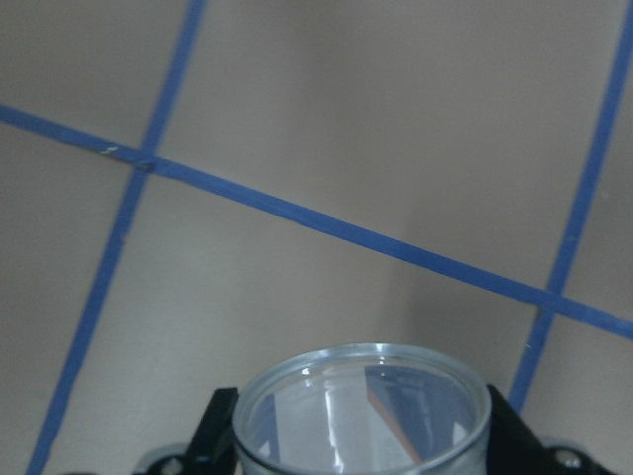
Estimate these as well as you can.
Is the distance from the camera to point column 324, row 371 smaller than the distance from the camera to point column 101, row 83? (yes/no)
yes
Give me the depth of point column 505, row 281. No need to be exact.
259 mm
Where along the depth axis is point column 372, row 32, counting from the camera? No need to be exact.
263 mm
